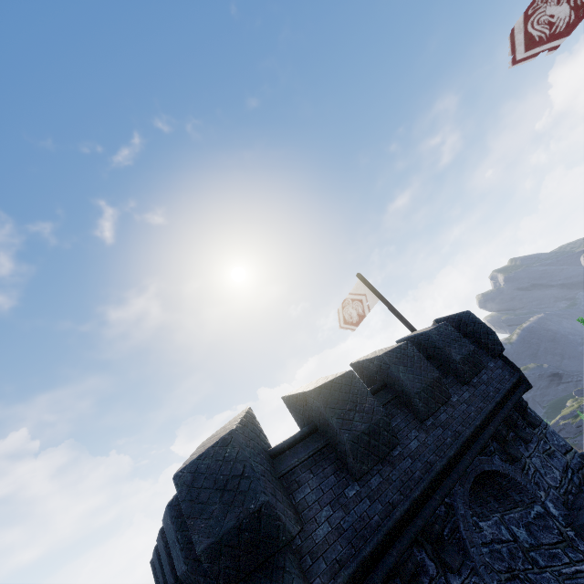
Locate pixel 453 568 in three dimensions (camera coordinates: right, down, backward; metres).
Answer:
(3.00, 5.11, -5.41)

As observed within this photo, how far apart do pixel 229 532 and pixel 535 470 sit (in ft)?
27.9

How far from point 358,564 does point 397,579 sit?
1196 millimetres

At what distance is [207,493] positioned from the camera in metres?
4.71

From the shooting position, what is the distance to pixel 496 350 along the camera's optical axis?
10.4m

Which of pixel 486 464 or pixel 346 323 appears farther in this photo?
pixel 346 323

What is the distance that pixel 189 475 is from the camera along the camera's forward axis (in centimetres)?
490

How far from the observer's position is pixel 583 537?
677 cm

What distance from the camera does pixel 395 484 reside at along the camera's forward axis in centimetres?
586

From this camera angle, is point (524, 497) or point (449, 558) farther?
point (524, 497)

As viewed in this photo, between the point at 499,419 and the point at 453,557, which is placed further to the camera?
the point at 499,419

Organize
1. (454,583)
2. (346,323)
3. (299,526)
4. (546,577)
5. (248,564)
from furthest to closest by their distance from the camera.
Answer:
(346,323) → (546,577) → (454,583) → (299,526) → (248,564)

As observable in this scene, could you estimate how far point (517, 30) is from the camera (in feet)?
25.5

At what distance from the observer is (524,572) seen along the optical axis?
785 centimetres

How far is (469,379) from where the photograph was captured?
8609 millimetres

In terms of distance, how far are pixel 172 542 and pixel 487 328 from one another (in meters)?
11.5

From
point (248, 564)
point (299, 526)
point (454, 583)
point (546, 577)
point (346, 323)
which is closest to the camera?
point (248, 564)

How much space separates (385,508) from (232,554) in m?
2.86

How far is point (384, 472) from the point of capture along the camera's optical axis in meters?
5.96

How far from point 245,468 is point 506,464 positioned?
286 inches

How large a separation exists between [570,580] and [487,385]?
4.61 meters

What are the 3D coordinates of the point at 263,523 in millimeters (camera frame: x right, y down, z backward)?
(-431, 3472, -4383)

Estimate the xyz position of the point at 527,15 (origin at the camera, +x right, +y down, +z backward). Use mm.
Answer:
(6175, -7250, -7645)
